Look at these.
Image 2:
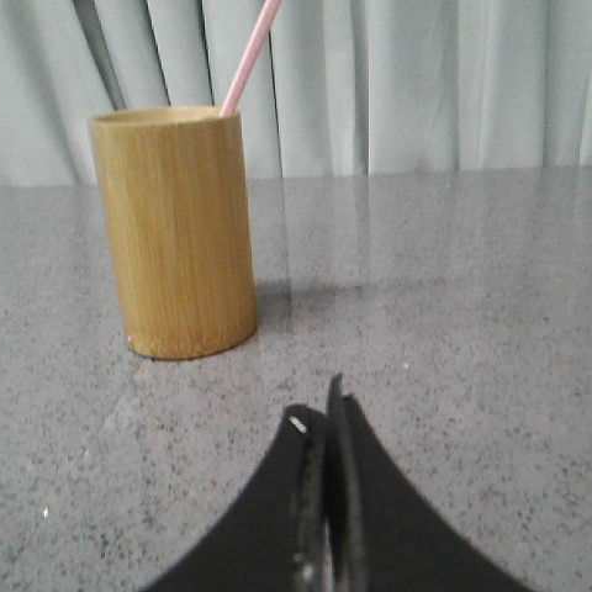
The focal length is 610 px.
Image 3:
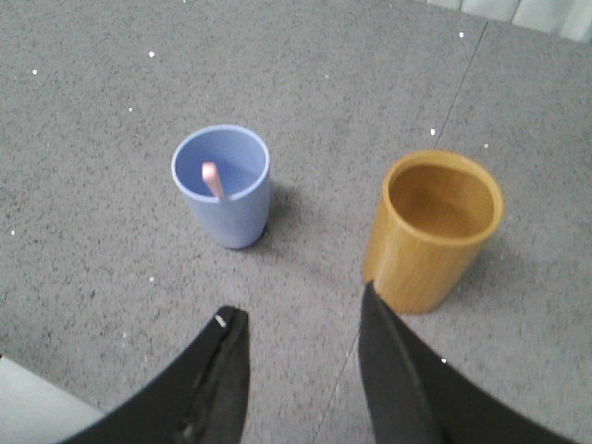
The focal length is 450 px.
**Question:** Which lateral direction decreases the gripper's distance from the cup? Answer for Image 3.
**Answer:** right

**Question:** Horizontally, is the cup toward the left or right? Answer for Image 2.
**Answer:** left

